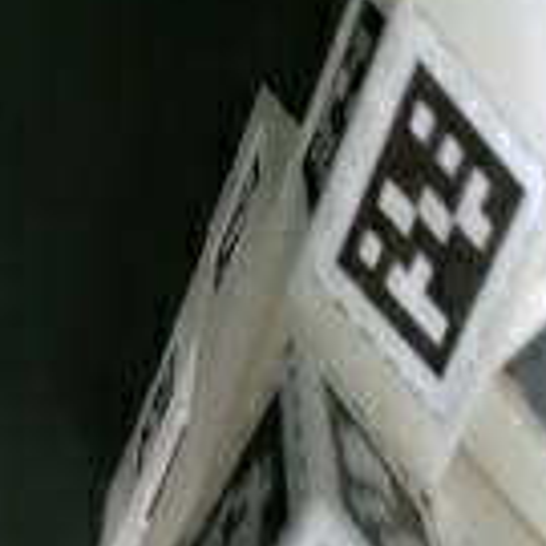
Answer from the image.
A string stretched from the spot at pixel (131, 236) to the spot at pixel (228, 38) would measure 44 millimetres.
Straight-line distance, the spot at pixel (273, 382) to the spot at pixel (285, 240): 13 millimetres.
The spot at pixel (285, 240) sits 94 millimetres from the camera.
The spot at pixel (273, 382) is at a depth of 87 millimetres.
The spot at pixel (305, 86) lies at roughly 182 millimetres from the camera.
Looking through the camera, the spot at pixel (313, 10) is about 178 millimetres away.
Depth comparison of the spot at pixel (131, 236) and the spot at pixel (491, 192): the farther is the spot at pixel (131, 236).
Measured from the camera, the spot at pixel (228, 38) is 178 millimetres away.
